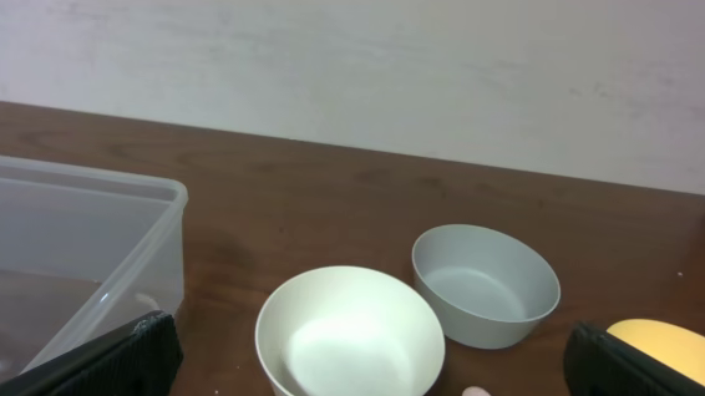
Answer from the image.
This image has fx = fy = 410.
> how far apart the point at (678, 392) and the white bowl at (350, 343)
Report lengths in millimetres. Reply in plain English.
It comes to 255 millimetres.
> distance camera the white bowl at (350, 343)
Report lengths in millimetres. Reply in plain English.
300 millimetres.
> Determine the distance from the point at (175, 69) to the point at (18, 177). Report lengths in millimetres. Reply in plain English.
They're about 332 millimetres apart.
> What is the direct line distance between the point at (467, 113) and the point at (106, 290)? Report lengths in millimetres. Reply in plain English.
Just about 488 millimetres.
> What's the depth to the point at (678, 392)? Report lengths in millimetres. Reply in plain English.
Maybe 62 millimetres.
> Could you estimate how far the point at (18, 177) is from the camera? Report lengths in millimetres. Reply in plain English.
283 millimetres.
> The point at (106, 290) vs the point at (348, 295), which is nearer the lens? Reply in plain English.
The nearer one is the point at (106, 290).
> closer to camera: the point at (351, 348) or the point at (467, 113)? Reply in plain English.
The point at (351, 348).
